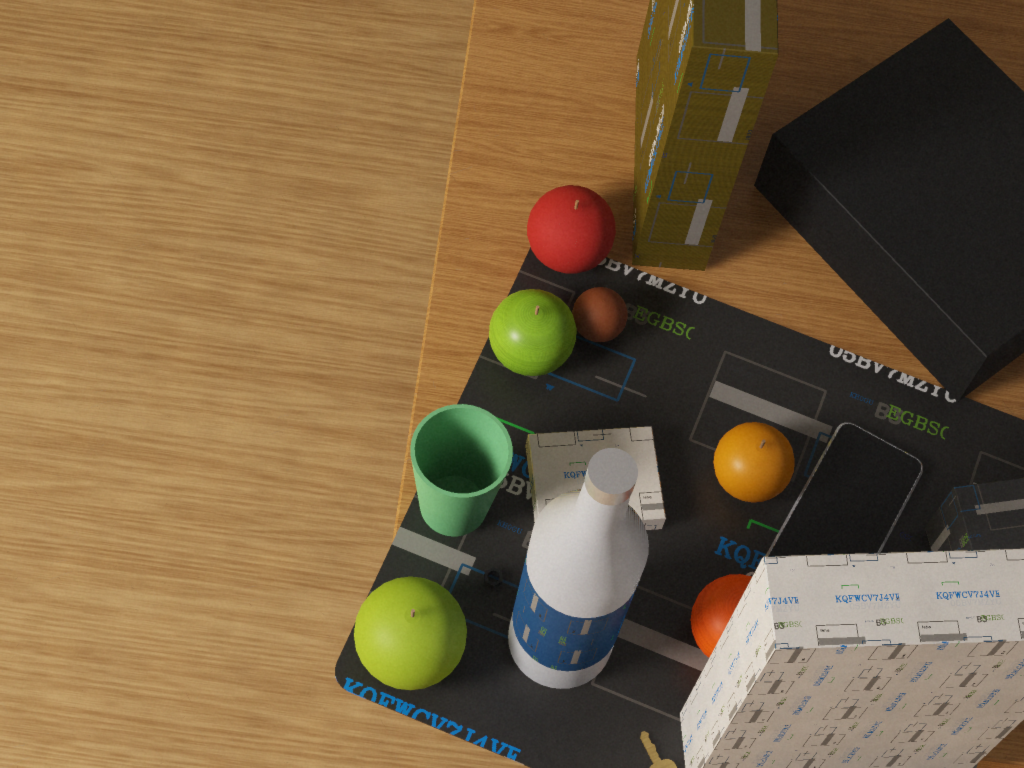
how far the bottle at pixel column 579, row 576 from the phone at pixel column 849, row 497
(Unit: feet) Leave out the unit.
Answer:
1.1
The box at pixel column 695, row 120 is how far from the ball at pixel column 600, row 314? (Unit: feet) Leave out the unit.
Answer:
0.6
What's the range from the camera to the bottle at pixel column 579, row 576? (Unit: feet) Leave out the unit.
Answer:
4.1
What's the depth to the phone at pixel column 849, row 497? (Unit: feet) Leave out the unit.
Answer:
5.0
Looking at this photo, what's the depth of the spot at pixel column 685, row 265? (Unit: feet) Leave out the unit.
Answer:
5.2
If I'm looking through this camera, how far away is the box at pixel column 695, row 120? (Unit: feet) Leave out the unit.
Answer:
4.6
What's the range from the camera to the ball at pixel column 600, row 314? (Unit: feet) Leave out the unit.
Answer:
5.0
